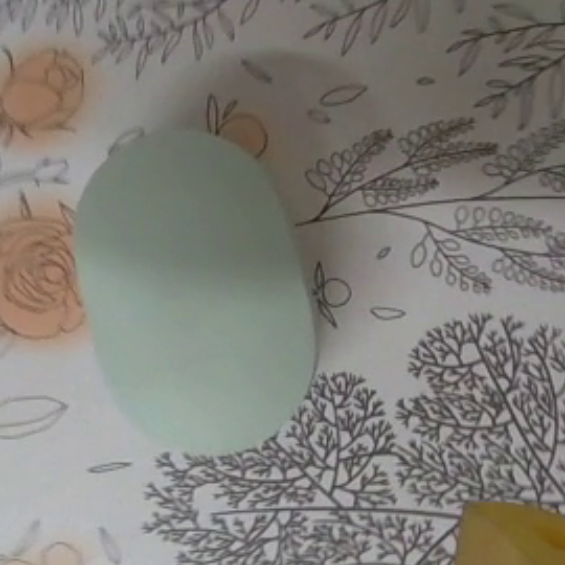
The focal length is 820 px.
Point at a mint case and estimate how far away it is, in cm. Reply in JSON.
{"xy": [195, 287], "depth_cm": 14.5}
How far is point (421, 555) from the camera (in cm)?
16.3
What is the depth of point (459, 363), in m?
0.162
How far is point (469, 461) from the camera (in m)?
0.161
